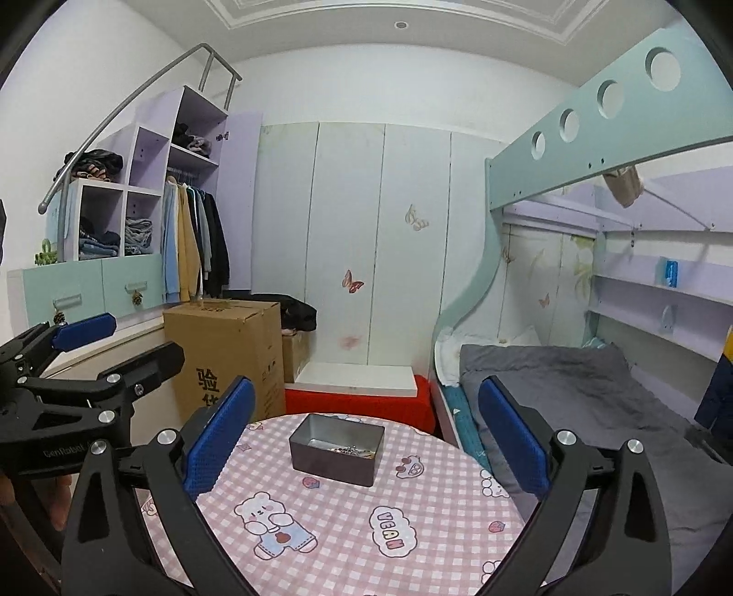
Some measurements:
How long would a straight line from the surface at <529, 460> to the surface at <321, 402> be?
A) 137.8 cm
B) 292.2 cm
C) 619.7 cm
A)
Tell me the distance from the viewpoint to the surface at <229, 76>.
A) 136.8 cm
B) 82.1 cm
A)
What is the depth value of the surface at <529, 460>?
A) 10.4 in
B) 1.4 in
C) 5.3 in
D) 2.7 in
D)
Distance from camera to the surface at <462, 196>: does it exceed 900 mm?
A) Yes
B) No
A)
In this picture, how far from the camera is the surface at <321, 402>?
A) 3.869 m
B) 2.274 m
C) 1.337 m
C)
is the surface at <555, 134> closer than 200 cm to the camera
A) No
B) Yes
B)
